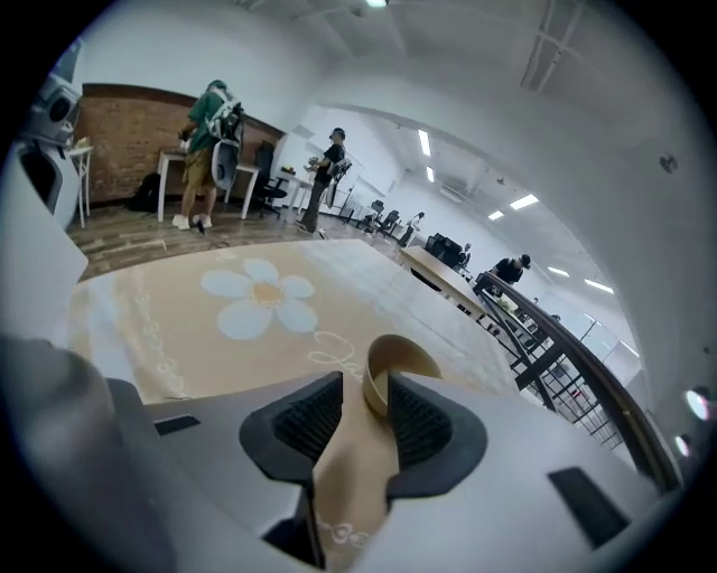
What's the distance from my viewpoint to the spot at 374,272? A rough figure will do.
About 52 cm.

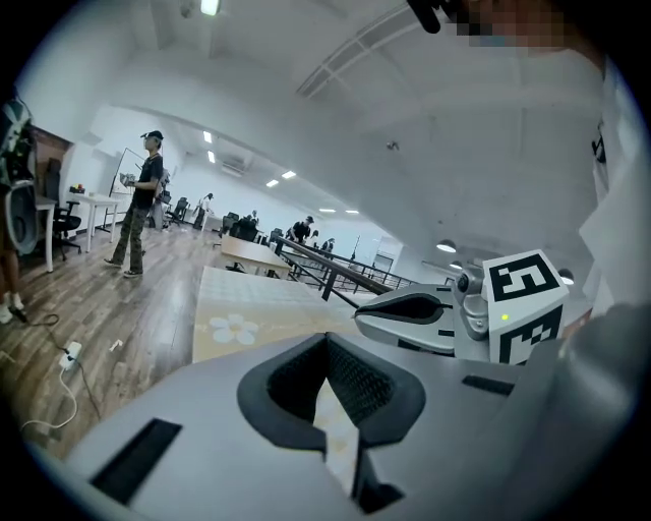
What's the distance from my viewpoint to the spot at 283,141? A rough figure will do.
About 208 cm.

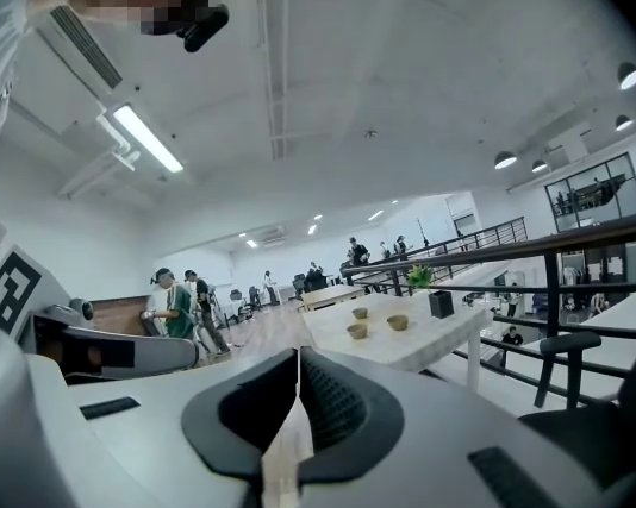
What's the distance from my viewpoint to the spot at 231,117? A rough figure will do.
About 209 cm.

